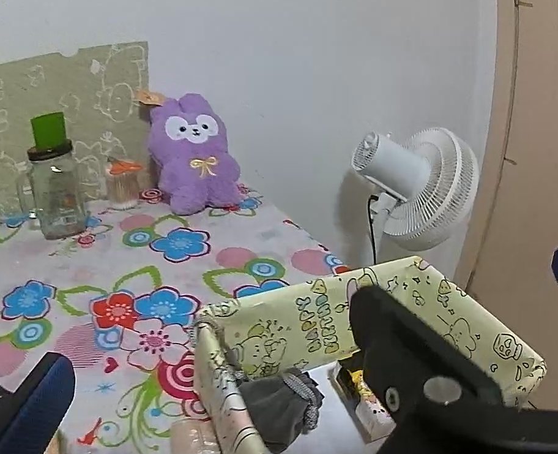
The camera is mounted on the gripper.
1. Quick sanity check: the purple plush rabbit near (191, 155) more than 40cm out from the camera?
Yes.
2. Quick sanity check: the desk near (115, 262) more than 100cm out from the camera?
No.
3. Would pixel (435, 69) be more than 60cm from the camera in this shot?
Yes.
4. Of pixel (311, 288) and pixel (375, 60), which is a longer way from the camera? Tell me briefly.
Farther: pixel (375, 60)
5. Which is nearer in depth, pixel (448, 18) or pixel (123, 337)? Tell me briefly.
Pixel (123, 337) is nearer the lens.
